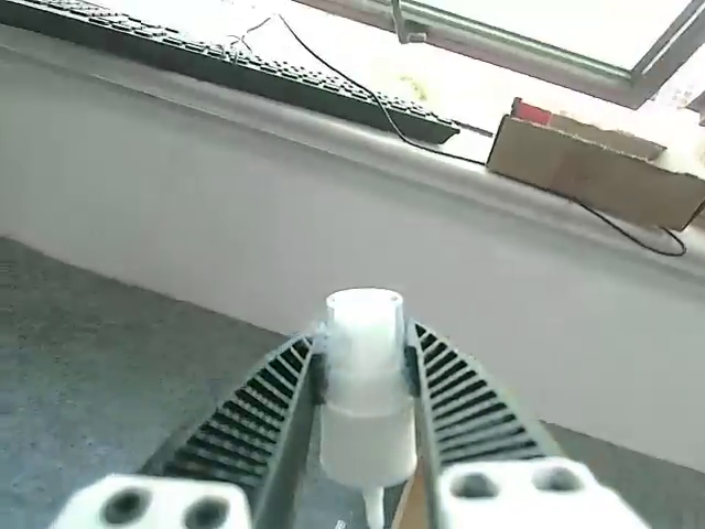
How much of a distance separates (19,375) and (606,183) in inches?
21.76

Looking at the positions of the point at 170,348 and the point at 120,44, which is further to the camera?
the point at 170,348

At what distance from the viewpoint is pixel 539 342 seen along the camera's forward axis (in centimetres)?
56.2

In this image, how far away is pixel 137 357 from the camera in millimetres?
502

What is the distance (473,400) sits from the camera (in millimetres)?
98

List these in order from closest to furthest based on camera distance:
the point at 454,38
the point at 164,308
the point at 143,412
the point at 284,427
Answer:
the point at 284,427
the point at 143,412
the point at 164,308
the point at 454,38

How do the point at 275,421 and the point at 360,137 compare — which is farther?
the point at 360,137

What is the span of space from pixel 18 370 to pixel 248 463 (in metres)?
0.46

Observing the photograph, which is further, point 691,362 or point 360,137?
point 691,362

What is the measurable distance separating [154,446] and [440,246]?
0.33 m

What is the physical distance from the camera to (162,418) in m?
0.45

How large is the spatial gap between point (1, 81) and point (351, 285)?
16.57 inches

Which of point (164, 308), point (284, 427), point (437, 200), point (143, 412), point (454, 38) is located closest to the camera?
point (284, 427)

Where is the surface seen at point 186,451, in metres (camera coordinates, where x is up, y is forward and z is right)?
(-0.034, 0.089, -0.030)

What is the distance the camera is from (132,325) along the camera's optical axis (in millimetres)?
537

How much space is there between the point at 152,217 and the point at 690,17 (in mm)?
765

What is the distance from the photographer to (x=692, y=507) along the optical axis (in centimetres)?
53.5

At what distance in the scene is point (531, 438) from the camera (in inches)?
3.41

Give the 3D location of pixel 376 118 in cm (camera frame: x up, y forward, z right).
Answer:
(13.7, 47.2, 2.3)

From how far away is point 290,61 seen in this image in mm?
525

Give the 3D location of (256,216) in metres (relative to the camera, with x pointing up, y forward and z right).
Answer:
(0.051, 0.539, -0.104)

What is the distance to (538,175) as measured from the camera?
0.46 meters

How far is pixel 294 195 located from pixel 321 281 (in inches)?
4.06
